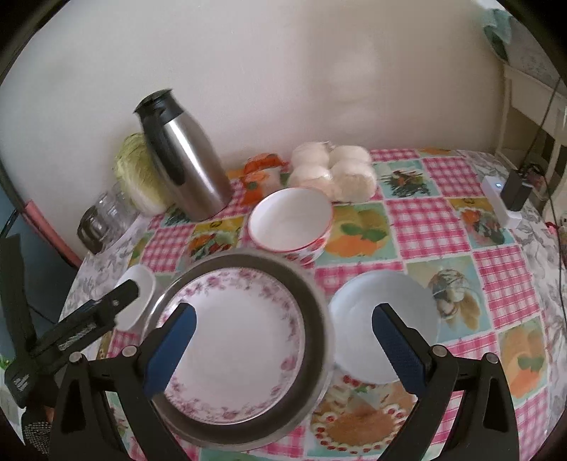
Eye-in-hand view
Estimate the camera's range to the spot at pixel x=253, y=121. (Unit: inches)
The spot at pixel x=253, y=121 sits about 18 inches away.
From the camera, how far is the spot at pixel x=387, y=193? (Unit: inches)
Around 14 inches.
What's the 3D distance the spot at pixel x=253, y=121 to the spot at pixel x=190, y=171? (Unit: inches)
~8 inches
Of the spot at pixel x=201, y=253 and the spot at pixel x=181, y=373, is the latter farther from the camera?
No.
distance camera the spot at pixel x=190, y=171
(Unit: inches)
Approximately 14 inches.
